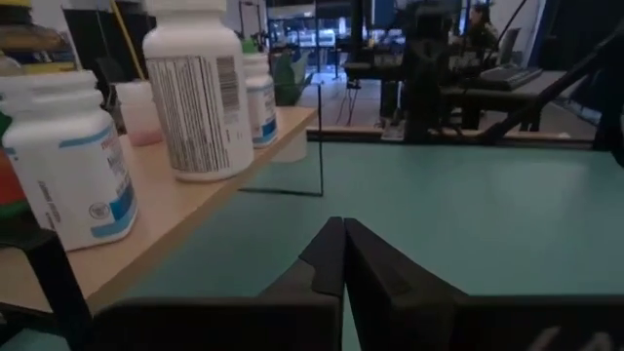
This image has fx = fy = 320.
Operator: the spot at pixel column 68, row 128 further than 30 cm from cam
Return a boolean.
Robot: false
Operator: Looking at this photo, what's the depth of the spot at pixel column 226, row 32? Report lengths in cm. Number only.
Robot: 20.9
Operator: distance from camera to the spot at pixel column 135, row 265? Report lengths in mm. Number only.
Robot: 153
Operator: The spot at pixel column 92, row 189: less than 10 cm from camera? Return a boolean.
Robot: false
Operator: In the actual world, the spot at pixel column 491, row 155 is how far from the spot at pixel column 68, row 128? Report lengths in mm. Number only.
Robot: 710
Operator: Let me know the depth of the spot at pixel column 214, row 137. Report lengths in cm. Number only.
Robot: 21.8
